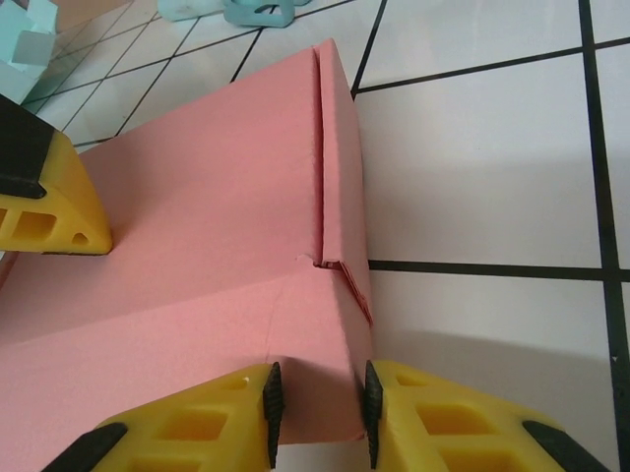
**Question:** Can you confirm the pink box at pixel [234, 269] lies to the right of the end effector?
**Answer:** No

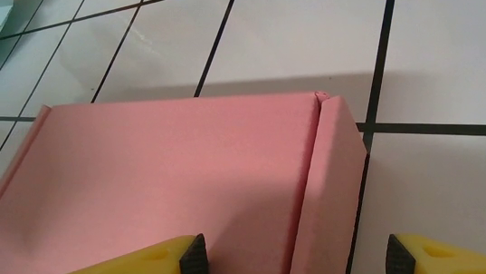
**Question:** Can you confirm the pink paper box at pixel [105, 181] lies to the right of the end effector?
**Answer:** No

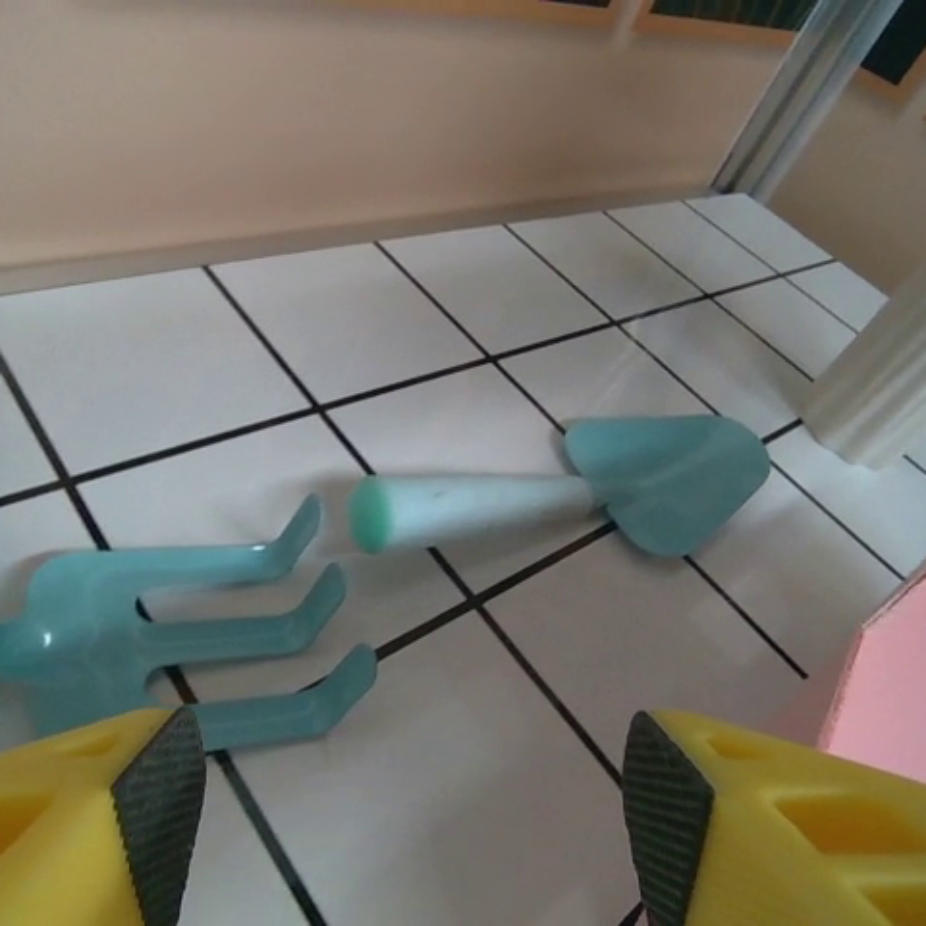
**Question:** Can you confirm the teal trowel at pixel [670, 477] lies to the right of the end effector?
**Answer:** Yes

